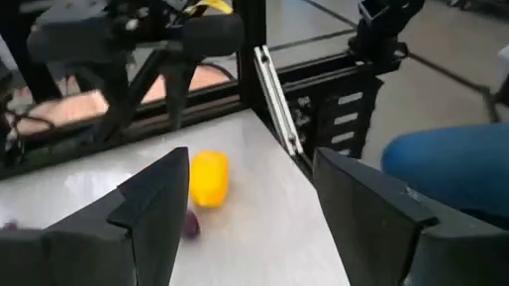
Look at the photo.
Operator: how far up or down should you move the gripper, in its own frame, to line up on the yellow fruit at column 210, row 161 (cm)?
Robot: 11.3 centimeters down
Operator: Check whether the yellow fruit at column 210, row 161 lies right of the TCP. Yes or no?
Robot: No
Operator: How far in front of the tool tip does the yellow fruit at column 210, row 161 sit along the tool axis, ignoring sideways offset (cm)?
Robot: 20.7 centimeters
